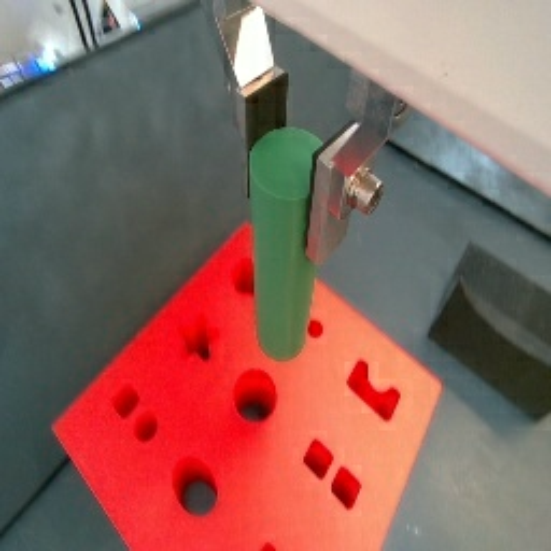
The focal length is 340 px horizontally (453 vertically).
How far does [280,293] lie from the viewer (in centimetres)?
15.5

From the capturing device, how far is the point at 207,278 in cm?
33.8

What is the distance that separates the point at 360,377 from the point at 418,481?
0.087m

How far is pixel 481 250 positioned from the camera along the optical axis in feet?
1.314

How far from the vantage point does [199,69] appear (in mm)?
375

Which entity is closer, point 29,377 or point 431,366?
point 29,377

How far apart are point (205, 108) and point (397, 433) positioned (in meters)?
0.315

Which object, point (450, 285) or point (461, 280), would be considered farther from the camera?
point (450, 285)

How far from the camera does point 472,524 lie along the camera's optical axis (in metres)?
0.290

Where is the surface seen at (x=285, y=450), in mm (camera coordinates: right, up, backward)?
(13, -101, -261)

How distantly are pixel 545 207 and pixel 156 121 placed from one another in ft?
1.685

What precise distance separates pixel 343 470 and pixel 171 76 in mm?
330

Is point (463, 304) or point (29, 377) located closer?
point (29, 377)

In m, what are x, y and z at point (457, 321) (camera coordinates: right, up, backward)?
(0.193, -0.034, -0.343)

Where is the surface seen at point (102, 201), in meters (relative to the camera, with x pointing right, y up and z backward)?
(-0.154, 0.053, -0.309)

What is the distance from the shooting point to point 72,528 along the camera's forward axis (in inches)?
10.61

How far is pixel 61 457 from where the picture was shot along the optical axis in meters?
0.287

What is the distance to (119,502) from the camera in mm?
237

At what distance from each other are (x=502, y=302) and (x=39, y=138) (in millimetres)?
492

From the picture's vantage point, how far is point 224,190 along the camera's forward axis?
0.392 meters

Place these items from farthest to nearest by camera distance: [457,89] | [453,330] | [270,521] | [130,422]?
[453,330], [130,422], [270,521], [457,89]

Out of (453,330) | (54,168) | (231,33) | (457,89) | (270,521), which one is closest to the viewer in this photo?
(457,89)

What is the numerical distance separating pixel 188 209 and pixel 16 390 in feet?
0.636
